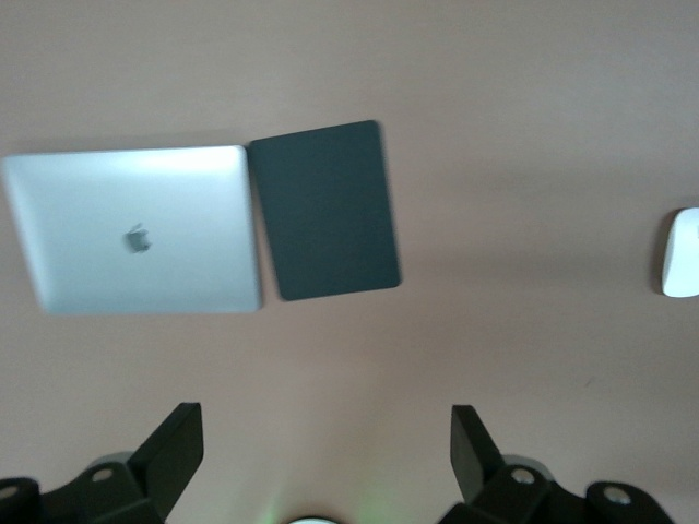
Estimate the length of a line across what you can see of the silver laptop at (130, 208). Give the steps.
Actual span ≈ 21.2 cm
Opposite edges: (128, 151), (135, 312)
Span in the image = √((135 − 128)² + (312 − 151)²) = 161 px
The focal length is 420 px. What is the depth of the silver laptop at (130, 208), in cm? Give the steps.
Distance from the camera = focal length × actual span ÷ span in the image = 420 × 21.2 ÷ 161 = 55.3 cm
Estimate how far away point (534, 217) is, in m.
0.52
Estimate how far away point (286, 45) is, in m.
0.47
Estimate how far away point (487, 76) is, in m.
0.47
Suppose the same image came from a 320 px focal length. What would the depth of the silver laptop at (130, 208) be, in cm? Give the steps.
Distance from the camera = focal length × actual span ÷ span in the image = 320 × 21.2 ÷ 161 = 42.1 cm
